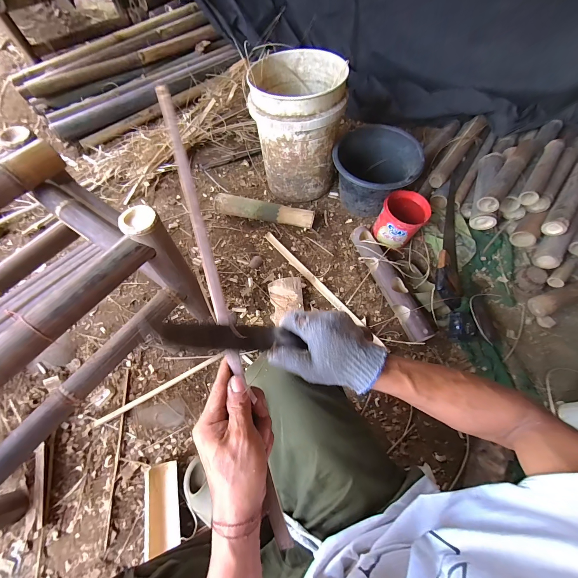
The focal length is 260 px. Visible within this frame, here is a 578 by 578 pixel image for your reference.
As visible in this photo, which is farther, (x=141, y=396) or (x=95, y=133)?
(x=95, y=133)

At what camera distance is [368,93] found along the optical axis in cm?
119.2

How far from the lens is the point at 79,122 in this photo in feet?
3.553

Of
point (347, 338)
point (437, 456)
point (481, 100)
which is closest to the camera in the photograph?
point (347, 338)

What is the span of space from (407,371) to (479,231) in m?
0.854

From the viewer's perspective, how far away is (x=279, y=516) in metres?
0.263

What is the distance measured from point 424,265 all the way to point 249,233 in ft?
2.048

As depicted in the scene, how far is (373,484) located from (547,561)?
0.213m

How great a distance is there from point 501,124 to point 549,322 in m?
0.780

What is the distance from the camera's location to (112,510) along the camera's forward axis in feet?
1.968

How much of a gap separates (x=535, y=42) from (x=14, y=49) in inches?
96.73

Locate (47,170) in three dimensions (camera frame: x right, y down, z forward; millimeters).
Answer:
(-482, -236, 517)

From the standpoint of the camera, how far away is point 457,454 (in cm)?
66.1

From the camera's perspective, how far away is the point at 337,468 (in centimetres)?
38.0

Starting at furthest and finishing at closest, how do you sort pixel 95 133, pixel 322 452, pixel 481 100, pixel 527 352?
pixel 95 133
pixel 481 100
pixel 527 352
pixel 322 452

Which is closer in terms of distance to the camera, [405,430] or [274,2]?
[405,430]

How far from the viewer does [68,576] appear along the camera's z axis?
0.552 meters

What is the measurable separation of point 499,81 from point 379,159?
0.648 m

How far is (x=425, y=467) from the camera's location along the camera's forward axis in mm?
621

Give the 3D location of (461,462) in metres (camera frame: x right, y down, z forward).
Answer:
(0.436, 0.439, 0.656)

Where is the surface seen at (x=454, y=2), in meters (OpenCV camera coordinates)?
(0.646, -1.120, 1.015)

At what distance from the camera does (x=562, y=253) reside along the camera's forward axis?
30.75 inches

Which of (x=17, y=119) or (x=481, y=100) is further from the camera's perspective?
(x=17, y=119)
